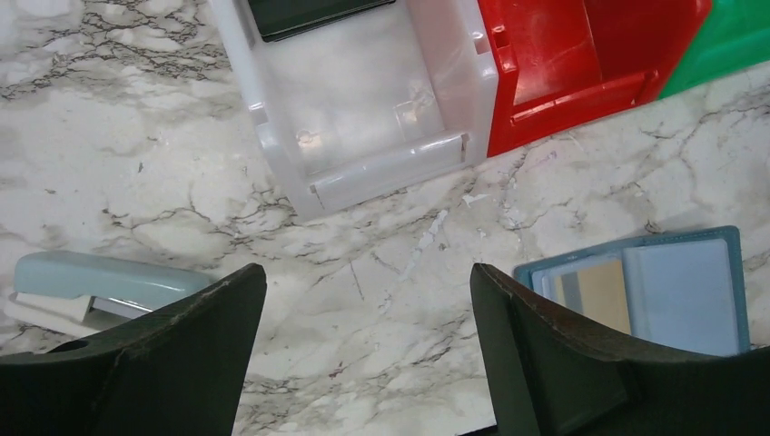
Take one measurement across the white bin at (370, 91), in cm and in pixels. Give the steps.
Physical size ≈ 11.8 cm
Edges: (251, 113), (486, 36)
Size in pixels = √((486 − 251)² + (113 − 36)²) = 247 px
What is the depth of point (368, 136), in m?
0.264
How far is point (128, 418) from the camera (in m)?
0.069
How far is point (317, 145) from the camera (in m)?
0.261
